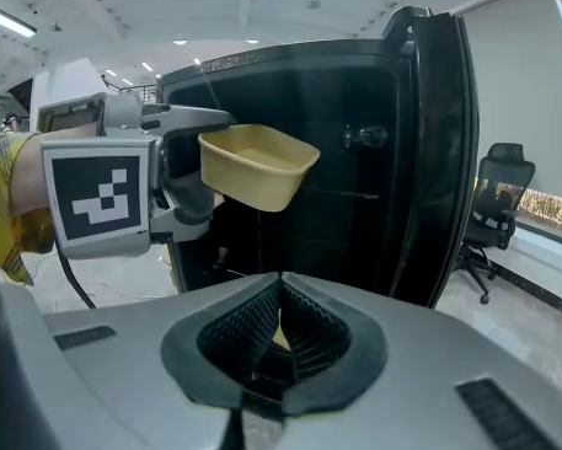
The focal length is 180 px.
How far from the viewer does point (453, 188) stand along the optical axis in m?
0.12

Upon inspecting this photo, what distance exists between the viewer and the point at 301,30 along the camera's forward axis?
1.74m

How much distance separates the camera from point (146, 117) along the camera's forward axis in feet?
0.39

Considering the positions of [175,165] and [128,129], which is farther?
[175,165]

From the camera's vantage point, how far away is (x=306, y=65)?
14.0cm

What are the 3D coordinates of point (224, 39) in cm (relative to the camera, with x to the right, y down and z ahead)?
(-84.8, -260.4, 178.8)

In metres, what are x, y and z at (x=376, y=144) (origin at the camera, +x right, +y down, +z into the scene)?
(0.107, -0.085, 0.178)

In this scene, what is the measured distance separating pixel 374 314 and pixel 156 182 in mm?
138

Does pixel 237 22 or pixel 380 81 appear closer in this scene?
pixel 380 81

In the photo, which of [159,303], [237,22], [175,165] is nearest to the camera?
[159,303]

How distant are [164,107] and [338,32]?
331.3 cm

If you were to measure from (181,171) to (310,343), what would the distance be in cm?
28.8

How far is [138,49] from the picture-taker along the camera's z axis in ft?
5.48

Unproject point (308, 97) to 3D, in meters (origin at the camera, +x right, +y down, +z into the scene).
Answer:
(0.030, -0.137, 0.170)

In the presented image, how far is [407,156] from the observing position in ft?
0.47

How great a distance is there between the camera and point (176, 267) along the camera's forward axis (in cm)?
31.8

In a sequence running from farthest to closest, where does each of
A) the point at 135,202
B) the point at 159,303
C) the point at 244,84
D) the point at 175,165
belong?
1. the point at 175,165
2. the point at 244,84
3. the point at 135,202
4. the point at 159,303

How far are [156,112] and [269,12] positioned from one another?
286.0 cm

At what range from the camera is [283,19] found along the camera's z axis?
1549 millimetres

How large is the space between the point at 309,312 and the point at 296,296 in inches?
0.44

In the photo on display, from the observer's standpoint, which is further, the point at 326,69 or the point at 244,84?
the point at 244,84

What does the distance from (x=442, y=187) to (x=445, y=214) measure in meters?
0.02

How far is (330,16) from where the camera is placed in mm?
1436
